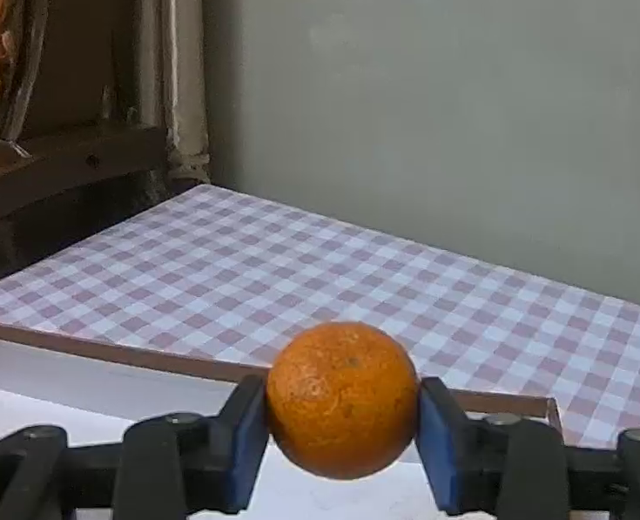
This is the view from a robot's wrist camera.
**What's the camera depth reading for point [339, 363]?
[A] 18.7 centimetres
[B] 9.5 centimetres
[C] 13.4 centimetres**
C

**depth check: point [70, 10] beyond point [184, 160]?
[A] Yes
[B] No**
B

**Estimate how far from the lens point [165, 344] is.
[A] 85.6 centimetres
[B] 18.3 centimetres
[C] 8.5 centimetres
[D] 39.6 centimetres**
D

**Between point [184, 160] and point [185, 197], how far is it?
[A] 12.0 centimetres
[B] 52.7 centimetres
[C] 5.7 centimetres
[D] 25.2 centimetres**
C

